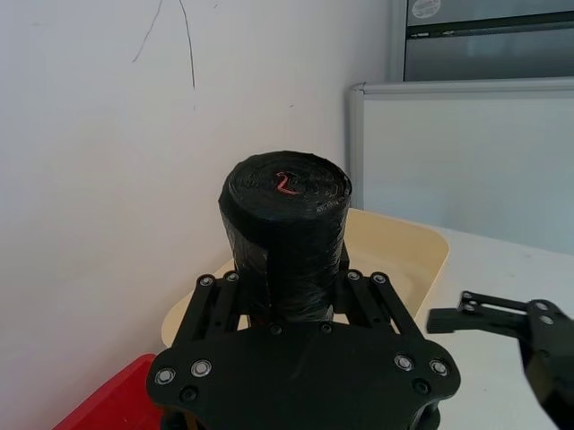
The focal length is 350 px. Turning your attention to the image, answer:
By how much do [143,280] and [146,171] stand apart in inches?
5.17

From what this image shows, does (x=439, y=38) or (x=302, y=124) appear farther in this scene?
(x=439, y=38)

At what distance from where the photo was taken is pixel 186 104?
16.38 inches

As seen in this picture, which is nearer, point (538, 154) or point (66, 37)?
point (66, 37)

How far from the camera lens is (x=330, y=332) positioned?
0.115 m

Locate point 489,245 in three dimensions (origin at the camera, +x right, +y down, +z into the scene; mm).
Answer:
(380, 55, 655)

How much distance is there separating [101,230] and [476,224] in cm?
76.1

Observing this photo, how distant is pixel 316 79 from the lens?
64.6 centimetres

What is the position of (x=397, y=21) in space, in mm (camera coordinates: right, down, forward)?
(292, -510, 915)

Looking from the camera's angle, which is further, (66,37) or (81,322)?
(81,322)

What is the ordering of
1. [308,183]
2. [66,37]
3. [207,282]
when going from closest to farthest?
[308,183] → [207,282] → [66,37]

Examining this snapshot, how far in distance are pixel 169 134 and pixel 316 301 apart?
32.7cm

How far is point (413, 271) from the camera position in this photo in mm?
569

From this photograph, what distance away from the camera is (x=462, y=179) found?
765 millimetres

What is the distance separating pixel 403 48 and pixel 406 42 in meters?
0.035

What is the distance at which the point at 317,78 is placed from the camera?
645 mm

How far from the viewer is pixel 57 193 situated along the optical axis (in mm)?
318

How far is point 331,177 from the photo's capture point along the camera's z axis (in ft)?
0.420

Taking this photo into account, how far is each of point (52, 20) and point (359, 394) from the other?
35.1cm

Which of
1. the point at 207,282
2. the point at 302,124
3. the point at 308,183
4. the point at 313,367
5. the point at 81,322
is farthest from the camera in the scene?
the point at 302,124

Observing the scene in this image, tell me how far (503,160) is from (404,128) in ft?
0.681

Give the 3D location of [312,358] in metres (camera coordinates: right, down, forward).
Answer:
(0.008, 0.042, 0.105)

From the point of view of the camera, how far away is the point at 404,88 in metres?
0.726
